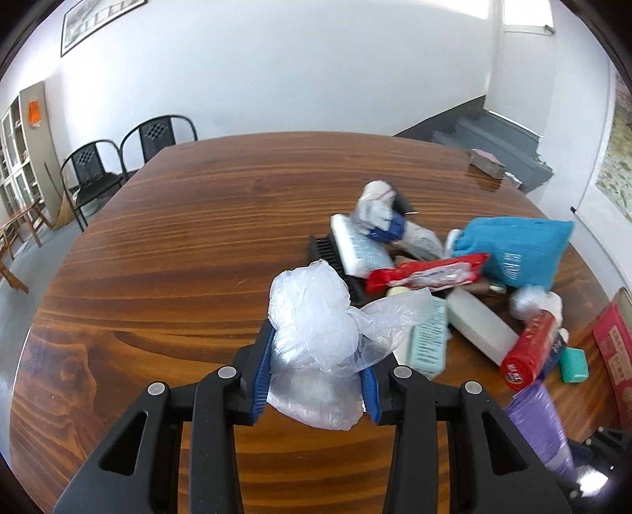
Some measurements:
depth check: the spot at column 190, row 96 vs the spot at column 406, row 112, which is farther

The spot at column 406, row 112

depth check: the spot at column 165, row 313 vs the spot at column 437, row 110, which is farther

The spot at column 437, row 110

depth check: the spot at column 460, row 300 vs the spot at column 509, row 187, which is farther

The spot at column 509, row 187

Camera distance of the spot at column 361, row 261?

19.5 cm

Between the spot at column 509, row 187 and the spot at column 406, row 112, what's the distance?

141.7 cm

distance from the spot at column 361, row 261 to the spot at column 190, row 96?

187.8 cm

